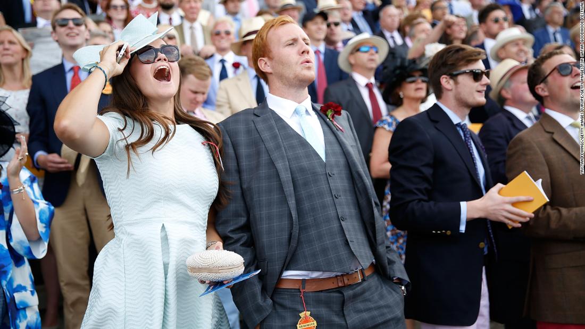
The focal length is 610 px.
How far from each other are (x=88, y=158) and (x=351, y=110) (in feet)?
8.94

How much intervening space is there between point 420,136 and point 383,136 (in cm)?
161

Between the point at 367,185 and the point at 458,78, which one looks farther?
the point at 458,78

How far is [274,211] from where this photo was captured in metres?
3.20

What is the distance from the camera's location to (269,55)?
362cm

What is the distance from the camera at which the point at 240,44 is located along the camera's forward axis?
300 inches

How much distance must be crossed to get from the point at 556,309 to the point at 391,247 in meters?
1.29

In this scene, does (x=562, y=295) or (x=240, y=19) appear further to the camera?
(x=240, y=19)

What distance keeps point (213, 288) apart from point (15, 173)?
5.68ft

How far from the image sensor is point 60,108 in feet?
8.77

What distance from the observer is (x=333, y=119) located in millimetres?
3650

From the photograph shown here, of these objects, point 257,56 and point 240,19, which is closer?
point 257,56

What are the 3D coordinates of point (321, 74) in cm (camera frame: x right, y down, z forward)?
(37, -115, 780)

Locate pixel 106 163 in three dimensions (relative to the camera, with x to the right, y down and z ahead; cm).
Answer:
(-90, 0, 298)

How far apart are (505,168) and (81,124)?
3437 mm

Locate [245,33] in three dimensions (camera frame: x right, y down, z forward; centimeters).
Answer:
(-58, -161, 755)

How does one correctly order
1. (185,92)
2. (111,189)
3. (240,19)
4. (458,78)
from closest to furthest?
(111,189), (458,78), (185,92), (240,19)

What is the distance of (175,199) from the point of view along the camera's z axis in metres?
2.97

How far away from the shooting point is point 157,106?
3.18m

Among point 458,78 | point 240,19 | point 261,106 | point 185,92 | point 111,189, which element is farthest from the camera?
point 240,19

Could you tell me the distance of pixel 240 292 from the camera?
10.3 ft

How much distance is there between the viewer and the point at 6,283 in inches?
147

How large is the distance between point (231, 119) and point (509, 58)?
515 centimetres
